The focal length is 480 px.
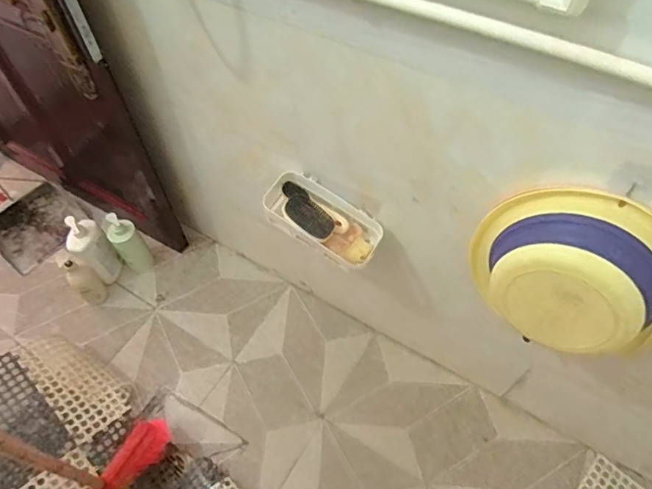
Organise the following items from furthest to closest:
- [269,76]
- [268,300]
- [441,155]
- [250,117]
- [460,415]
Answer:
1. [268,300]
2. [460,415]
3. [250,117]
4. [269,76]
5. [441,155]

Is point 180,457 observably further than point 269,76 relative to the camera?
Yes

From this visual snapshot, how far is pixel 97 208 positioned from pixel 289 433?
36.23 inches

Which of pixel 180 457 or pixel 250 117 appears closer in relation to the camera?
pixel 250 117

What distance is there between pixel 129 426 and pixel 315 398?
1.539 ft

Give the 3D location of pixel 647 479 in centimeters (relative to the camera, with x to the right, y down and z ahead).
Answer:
(73.7, 54.0, 112.2)

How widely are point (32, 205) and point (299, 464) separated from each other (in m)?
1.19

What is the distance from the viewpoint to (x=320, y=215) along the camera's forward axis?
0.99 metres

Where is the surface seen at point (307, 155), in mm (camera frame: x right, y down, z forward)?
(-40, -188, 1019)

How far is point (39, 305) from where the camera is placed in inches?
55.84

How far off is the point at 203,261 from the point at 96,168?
646mm

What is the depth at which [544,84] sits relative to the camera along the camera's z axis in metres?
0.63

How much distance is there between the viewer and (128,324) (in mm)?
1382

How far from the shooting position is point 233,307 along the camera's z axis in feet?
4.62

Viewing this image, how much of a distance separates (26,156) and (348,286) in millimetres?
1222

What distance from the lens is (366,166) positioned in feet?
3.05

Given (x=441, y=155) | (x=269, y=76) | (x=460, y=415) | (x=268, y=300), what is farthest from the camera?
(x=268, y=300)

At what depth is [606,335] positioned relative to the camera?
26.74 inches

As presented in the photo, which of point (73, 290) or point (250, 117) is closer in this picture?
point (250, 117)

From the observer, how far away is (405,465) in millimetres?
1170

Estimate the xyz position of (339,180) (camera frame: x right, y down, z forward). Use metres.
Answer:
(0.027, -0.131, 0.986)

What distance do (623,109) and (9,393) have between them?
130.1 centimetres

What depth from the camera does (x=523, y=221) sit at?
72.4 centimetres
